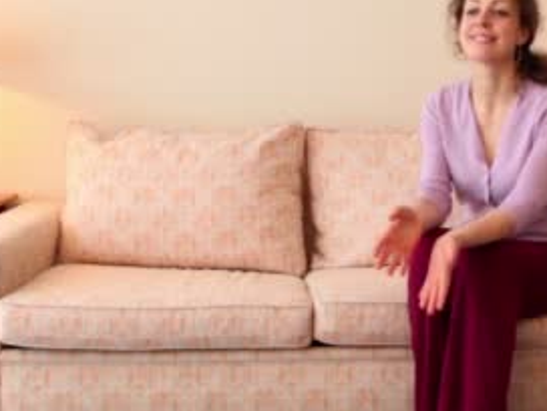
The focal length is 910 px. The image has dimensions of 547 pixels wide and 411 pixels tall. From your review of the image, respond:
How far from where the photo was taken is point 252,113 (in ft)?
9.94

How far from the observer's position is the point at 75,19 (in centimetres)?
301

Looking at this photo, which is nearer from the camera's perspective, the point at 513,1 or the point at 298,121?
the point at 513,1

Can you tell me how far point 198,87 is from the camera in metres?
3.02

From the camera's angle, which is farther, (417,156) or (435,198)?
(417,156)

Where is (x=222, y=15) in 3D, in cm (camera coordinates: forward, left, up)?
(300, 17, 62)

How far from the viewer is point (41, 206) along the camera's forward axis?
284 cm

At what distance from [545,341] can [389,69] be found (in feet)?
3.90

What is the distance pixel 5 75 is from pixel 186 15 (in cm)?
62

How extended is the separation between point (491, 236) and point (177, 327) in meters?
0.76

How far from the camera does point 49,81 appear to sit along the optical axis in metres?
3.04

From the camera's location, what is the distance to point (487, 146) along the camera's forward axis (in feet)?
7.27

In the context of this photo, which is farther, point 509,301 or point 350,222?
point 350,222

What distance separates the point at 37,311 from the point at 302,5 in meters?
1.37

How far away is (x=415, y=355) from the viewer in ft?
6.97

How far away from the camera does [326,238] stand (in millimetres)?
2703

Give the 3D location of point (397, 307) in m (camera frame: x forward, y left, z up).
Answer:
(2.18, -0.30, -0.24)

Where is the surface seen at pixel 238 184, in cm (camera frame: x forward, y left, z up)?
(265, 10, 6)

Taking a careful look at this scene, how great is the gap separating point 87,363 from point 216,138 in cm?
85

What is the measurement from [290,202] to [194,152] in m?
0.32

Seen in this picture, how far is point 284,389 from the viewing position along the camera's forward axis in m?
2.20
